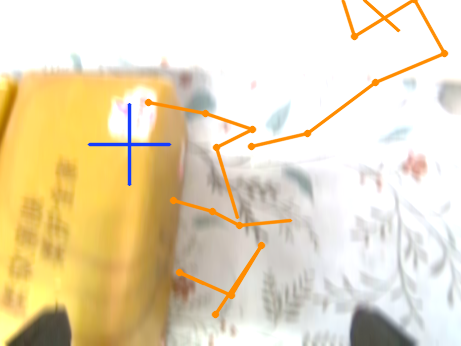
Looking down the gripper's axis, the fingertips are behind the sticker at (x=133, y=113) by 0.08 metres.
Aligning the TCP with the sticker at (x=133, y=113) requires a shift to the left.
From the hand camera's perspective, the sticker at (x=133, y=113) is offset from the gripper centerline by 0.04 metres up.
